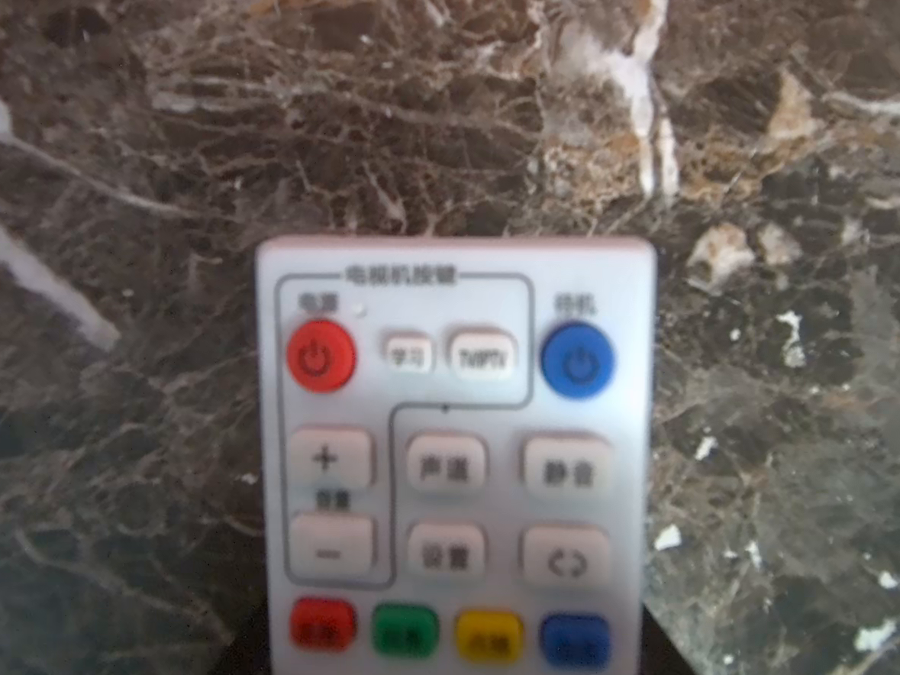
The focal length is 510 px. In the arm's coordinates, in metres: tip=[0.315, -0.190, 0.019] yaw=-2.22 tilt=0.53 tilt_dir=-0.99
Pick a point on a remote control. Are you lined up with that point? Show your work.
Remote control: pixel (455, 486)
Spot straight below the gripper: (442, 591)
Offset right in the picture ~ -0.005 m, after correcting for the viewing angle (in raw pixels, the point is right of the landing spot)
Offset up in the picture ~ 0.028 m
Picture right, in the arm's axes = (cos(yaw), sin(yaw)) = (cos(-2.22), sin(-2.22)) = (-0.605, -0.797)
Picture up, in the arm's axes = (-sin(yaw), cos(yaw)) = (0.797, -0.605)
Move = offset right * picture right + offset up * picture up = -0.005 * (-0.605, -0.797) + 0.028 * (0.797, -0.605) = (0.025, -0.013) m
New position = tip + move = (0.315, -0.190) + (0.025, -0.013) = (0.340, -0.203) m
Length of the move = sqrt(0.025**2 + (-0.013)**2) = 0.028 m
Lined up (within 0.02 m)? 0.028 >= 0.02, so no
